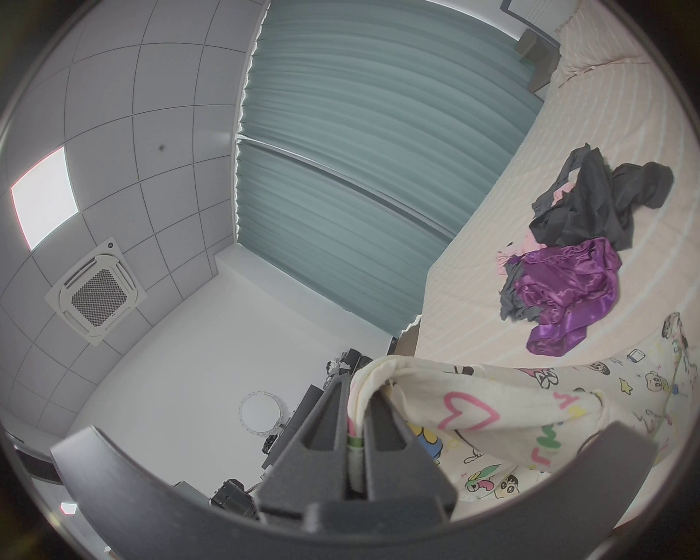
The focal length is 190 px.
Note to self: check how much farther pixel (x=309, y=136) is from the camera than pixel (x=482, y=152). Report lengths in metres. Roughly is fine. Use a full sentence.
Subtracting the depth of pixel (x=482, y=152) from that of pixel (x=309, y=136) gives 0.4 meters.

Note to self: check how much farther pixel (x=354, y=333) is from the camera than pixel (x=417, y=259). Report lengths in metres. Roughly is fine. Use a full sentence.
Subtracting the depth of pixel (x=417, y=259) from that of pixel (x=354, y=333) gives 0.6 meters.

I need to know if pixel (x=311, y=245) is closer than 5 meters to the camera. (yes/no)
yes

